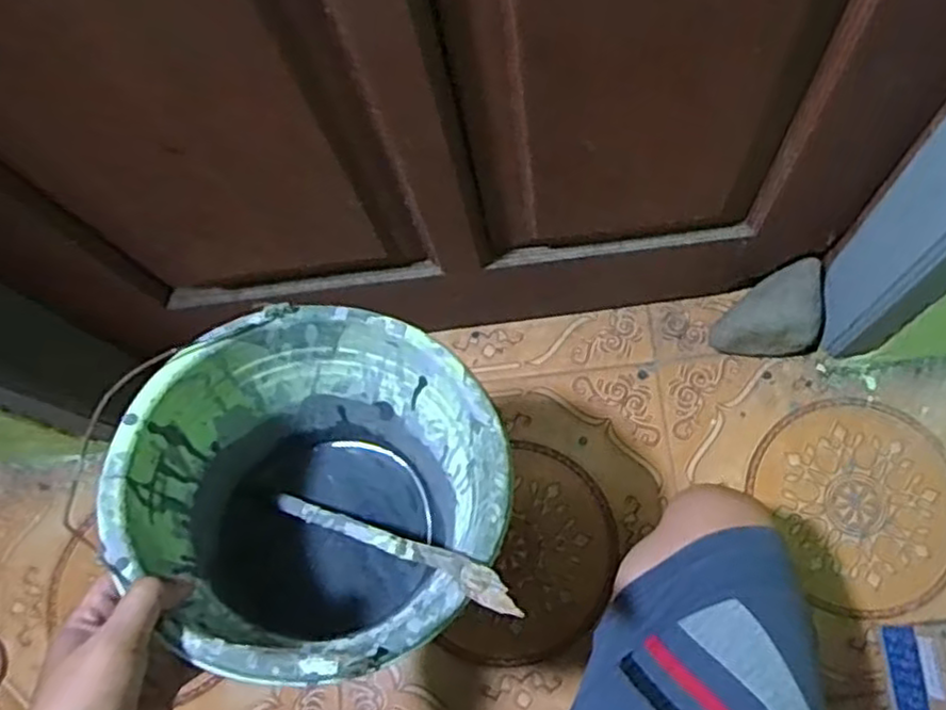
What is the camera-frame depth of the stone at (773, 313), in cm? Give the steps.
Edges: (710, 327), (821, 327)
Real span across the line of sight ≈ 13.2 cm
Apparent span = 821 − 710 = 111 px
Focal length ≈ 740 px
Depth = focal length × real span ÷ apparent span = 740 × 13.2 ÷ 111 = 88.0 cm
